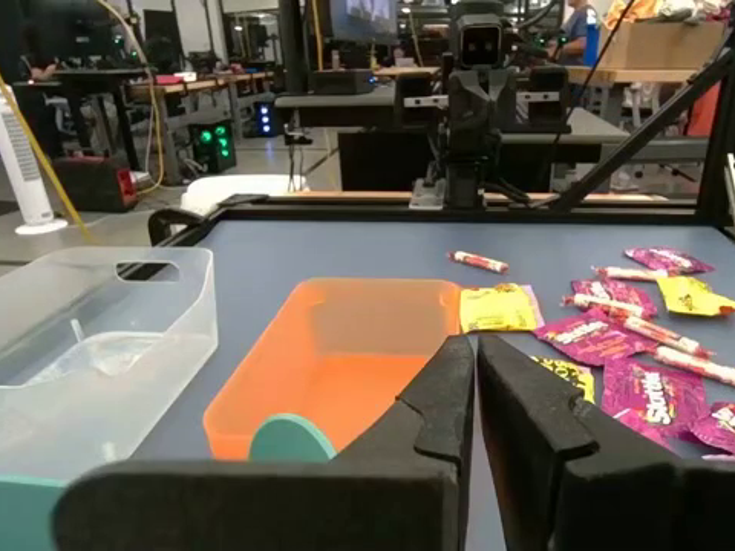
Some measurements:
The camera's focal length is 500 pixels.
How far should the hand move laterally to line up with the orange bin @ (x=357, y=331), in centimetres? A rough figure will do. It comes to 7 centimeters to the left.
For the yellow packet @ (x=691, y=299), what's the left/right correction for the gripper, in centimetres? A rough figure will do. My estimate is 24 centimeters to the right.
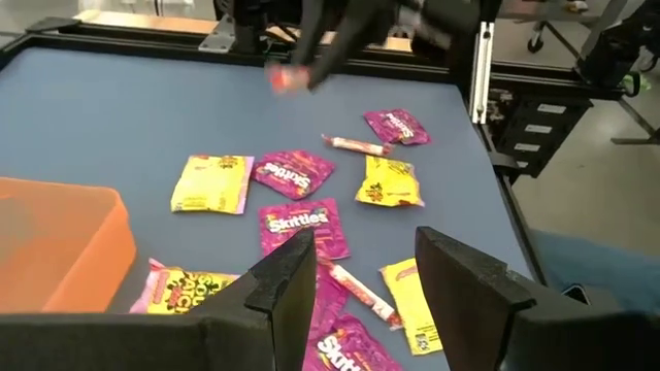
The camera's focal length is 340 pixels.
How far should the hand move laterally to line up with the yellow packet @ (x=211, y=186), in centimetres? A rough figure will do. It comes to 14 centimeters to the left.
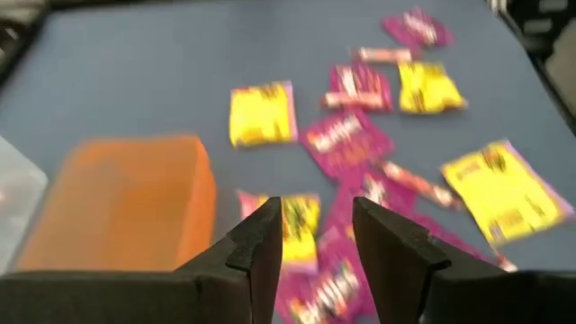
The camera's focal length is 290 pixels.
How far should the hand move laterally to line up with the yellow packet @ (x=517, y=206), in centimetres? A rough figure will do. It comes to 19 centimeters to the right.
